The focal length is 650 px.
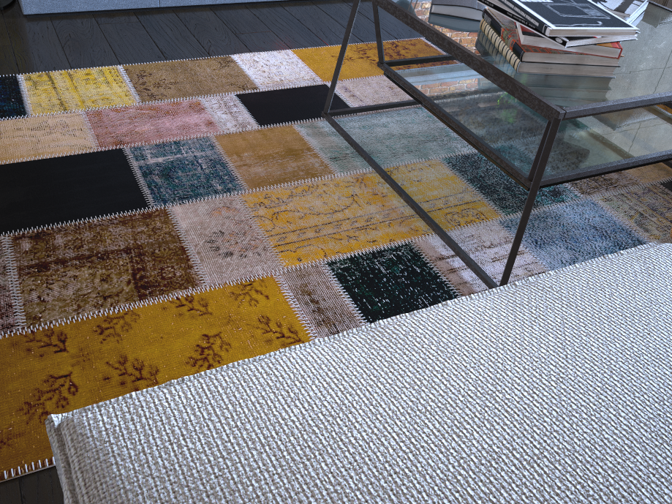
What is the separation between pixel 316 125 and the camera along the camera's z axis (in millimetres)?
1868

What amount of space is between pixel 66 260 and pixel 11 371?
293 mm

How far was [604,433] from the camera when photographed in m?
0.61

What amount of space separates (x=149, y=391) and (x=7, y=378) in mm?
534

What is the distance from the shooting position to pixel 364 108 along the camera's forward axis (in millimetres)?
1931

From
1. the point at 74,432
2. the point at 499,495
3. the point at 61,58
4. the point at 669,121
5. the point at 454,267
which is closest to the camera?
the point at 499,495

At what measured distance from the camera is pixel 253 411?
2.05 feet

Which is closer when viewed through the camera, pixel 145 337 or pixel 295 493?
pixel 295 493

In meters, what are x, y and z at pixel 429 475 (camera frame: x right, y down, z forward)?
(0.08, 0.19, 0.56)

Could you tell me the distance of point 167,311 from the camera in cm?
122

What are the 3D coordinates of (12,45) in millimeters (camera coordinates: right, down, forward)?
(-1060, -676, 2120)

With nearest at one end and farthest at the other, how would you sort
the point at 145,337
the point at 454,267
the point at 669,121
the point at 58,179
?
the point at 145,337 → the point at 454,267 → the point at 58,179 → the point at 669,121

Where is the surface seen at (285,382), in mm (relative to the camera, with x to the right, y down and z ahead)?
(-51, 134, 661)

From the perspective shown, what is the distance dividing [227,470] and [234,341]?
2.01ft

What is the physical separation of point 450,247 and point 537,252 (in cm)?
21

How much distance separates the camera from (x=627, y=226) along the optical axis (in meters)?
1.61

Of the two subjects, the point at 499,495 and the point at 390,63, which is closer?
the point at 499,495

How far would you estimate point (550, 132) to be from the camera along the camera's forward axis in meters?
1.16

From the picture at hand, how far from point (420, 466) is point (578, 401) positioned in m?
0.19

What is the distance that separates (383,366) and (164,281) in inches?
28.1

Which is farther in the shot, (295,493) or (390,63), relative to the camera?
(390,63)

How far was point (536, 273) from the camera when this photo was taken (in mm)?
1423

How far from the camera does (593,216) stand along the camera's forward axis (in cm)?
163
